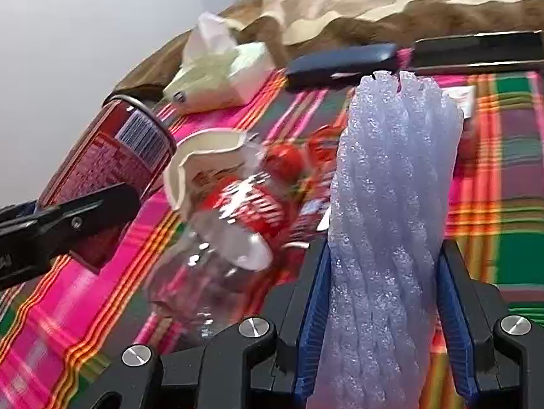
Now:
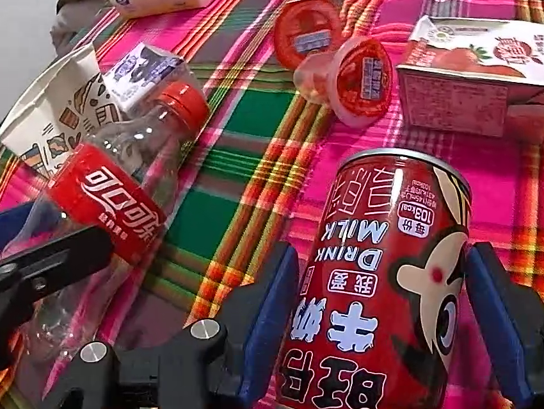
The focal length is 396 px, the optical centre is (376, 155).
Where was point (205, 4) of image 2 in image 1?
[247, 102]
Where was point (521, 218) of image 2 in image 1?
[459, 198]
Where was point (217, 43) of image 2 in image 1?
[260, 129]
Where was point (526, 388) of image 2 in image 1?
on the gripper
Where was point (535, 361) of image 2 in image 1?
on the gripper
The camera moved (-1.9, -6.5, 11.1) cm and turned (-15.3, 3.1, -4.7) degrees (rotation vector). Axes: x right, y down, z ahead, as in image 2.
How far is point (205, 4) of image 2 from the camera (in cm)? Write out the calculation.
In image 1: (247, 102)
Lens distortion: too large to triangulate
Depth ≈ 33.4 cm
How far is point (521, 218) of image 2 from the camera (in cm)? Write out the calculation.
In image 1: (459, 198)
Lens distortion: too large to triangulate
Depth ≈ 15.8 cm
